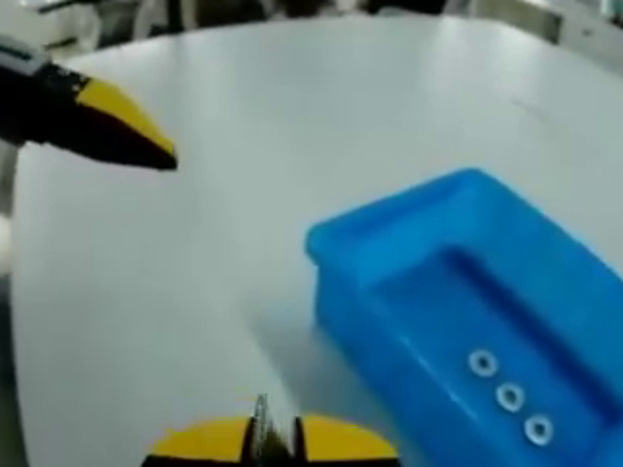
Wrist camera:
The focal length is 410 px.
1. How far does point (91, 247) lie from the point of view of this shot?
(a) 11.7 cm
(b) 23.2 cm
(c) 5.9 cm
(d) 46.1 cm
(b)
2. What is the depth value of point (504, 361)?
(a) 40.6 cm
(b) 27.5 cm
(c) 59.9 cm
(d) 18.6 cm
(d)
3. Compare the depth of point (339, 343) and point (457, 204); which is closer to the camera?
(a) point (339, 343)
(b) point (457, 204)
(a)
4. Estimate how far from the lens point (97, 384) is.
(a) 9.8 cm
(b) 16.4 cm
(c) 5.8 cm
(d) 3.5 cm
(b)
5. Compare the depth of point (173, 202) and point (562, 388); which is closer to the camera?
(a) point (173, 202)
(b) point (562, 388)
(b)
